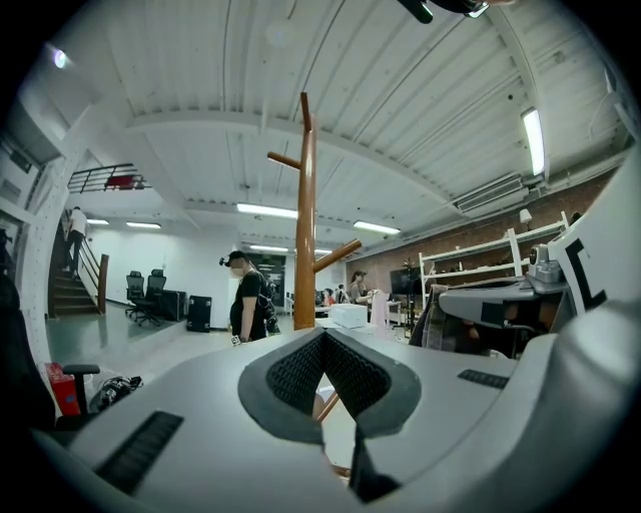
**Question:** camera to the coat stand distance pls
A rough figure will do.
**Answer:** 0.2 meters

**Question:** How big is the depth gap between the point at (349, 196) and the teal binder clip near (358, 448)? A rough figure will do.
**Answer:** not in the image

